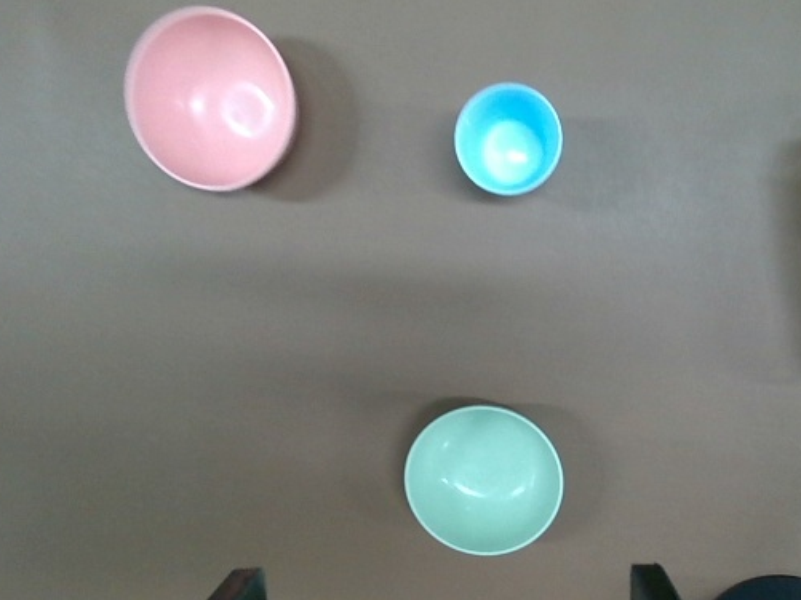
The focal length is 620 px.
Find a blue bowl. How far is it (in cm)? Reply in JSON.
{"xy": [507, 125], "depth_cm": 50.2}
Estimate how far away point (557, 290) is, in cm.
54.1
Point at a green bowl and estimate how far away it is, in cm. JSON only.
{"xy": [482, 466], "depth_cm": 57.0}
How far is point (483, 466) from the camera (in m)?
0.57
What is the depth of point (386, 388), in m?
0.57
